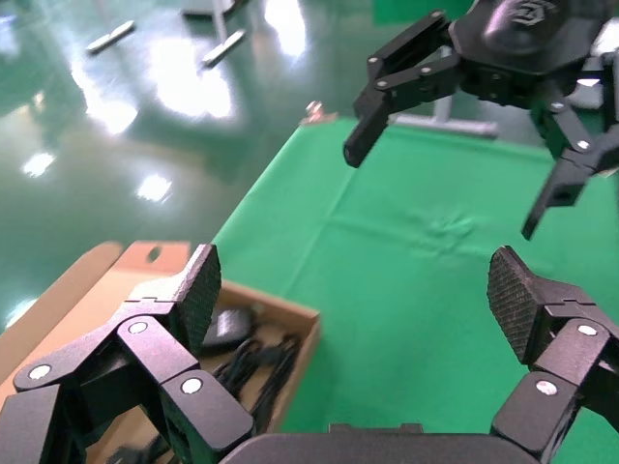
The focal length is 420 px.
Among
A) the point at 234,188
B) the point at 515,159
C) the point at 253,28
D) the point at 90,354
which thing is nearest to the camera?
the point at 90,354

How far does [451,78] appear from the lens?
245mm

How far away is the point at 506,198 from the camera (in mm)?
665

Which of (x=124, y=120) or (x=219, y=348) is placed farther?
(x=124, y=120)

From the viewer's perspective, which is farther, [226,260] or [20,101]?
[20,101]

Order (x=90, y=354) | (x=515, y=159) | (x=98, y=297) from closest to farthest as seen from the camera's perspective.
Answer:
(x=90, y=354) → (x=98, y=297) → (x=515, y=159)

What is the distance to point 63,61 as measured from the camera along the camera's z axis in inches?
113.65

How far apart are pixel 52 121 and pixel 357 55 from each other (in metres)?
1.810

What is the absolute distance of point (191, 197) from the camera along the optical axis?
1.827m

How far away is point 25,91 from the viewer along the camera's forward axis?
2.601 metres

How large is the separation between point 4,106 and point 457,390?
2.930m

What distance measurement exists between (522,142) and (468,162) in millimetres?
1383

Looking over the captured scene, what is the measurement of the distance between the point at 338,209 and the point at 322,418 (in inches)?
12.80

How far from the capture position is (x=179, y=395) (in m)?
0.085

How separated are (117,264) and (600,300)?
2.184ft

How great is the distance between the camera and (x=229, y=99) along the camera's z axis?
2396 millimetres

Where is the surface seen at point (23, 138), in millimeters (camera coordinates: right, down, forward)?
(-1479, -484, 2241)

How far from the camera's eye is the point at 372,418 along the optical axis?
0.452 metres

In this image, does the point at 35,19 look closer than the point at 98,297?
No

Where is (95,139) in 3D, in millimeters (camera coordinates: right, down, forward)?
(-1091, -471, 2195)

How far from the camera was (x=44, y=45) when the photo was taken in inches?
120.87

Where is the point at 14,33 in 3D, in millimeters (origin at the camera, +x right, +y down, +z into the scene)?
(-2208, -1493, 3258)

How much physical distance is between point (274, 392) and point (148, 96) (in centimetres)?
241.3
